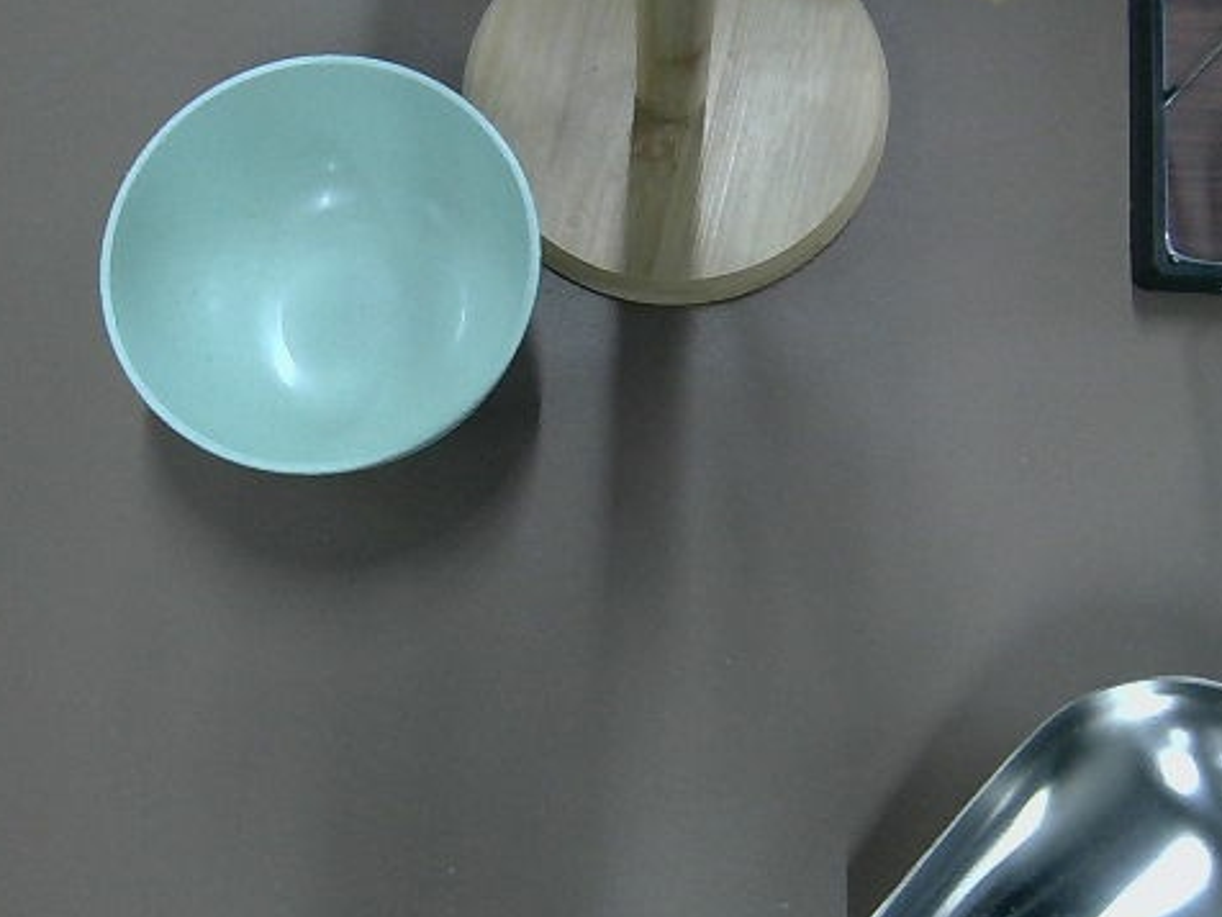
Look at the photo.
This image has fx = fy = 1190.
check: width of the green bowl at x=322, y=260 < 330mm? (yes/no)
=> yes
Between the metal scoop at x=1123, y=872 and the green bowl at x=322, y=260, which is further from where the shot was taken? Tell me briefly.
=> Looks like the green bowl.
